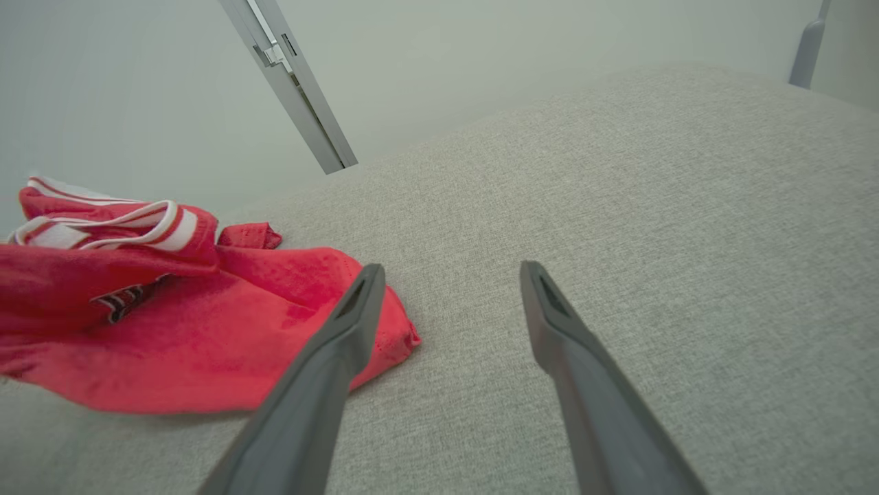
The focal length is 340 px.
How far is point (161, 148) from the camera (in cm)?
63.9
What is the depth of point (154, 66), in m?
0.555
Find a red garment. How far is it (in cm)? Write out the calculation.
Pixel: (141, 341)
Opposite edges: (134, 412), (194, 208)
Size in pixels = √((194 − 134)² + (412 − 208)²) = 213 px
Real size ≈ 11.6 cm
Depth = focal length × real size / size in pixels = 340 × 11.6 / 213 = 18.5 cm
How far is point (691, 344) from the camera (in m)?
0.145
